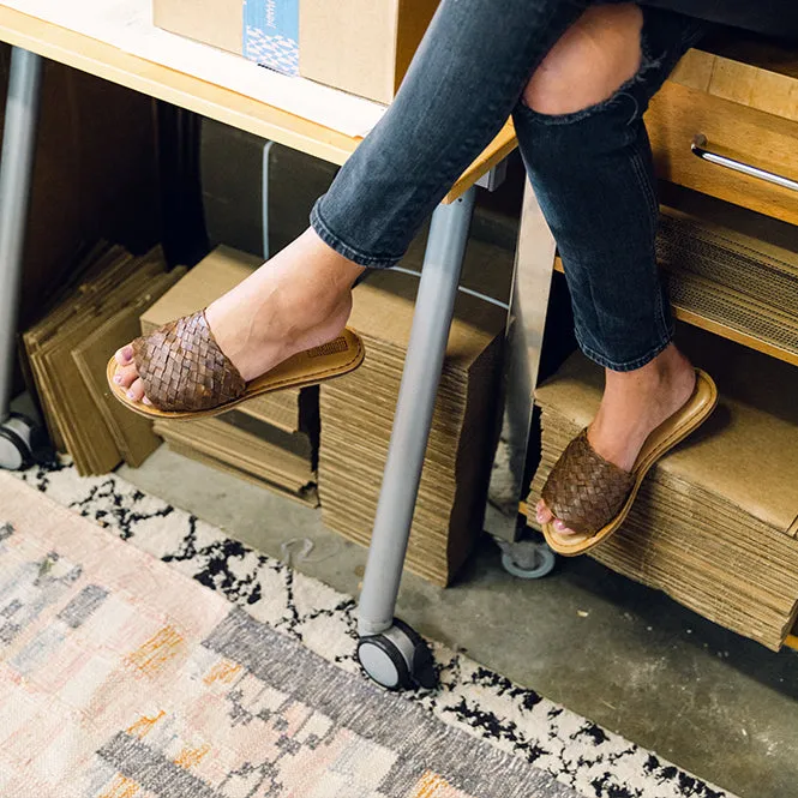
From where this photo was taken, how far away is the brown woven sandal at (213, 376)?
174.5 cm
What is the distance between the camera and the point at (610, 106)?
158.0 cm
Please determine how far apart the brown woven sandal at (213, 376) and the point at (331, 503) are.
47.1 cm
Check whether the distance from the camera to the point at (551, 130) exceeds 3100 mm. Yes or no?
No
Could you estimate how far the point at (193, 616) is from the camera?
208.1 cm
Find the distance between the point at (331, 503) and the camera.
218.2 cm
